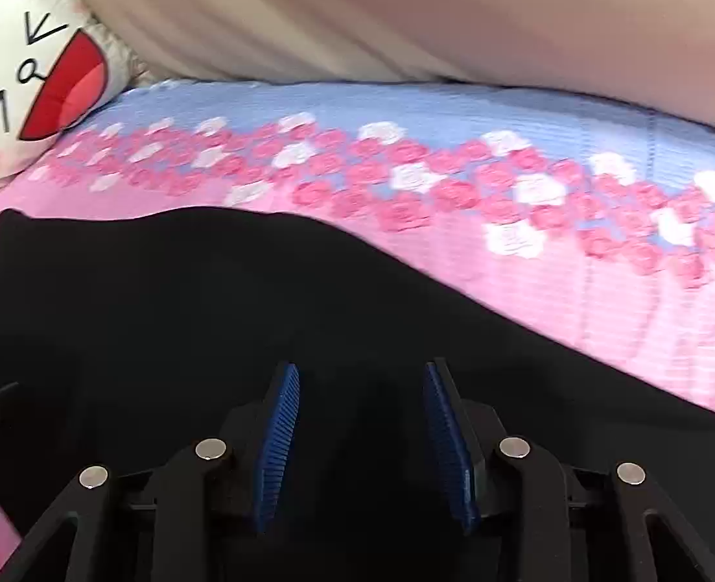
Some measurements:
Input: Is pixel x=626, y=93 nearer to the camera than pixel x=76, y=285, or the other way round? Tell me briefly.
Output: It's pixel x=76, y=285.
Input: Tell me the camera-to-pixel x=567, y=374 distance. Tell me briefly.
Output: Around 0.150 m.
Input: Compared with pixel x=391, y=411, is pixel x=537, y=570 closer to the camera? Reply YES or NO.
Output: YES
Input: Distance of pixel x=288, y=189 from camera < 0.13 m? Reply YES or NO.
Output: NO
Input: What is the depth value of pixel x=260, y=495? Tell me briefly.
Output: Its depth is about 0.071 m.
